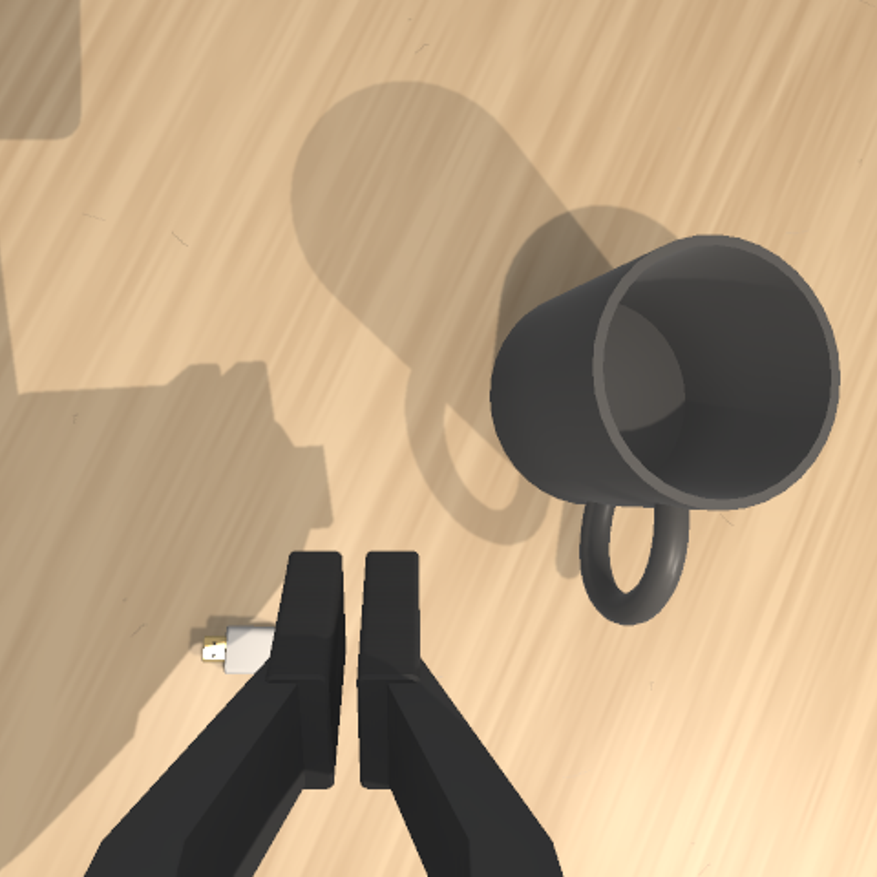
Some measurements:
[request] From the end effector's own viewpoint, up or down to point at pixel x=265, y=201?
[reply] Up
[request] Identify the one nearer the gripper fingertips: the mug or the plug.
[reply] The plug
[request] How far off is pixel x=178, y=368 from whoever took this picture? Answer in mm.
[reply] ~320 mm
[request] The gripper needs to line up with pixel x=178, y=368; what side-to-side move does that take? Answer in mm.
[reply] Left 66 mm
